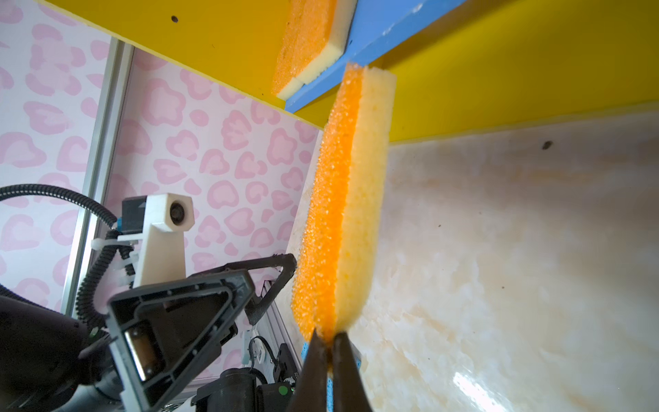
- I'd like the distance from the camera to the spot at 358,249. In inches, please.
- About 3.1 inches.
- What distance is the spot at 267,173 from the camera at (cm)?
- About 61.0 centimeters.
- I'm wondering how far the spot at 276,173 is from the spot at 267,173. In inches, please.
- About 0.9 inches.
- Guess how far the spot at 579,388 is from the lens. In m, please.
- About 0.137 meters.
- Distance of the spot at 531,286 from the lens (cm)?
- About 16.5 centimeters.
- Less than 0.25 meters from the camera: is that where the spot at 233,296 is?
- Yes.
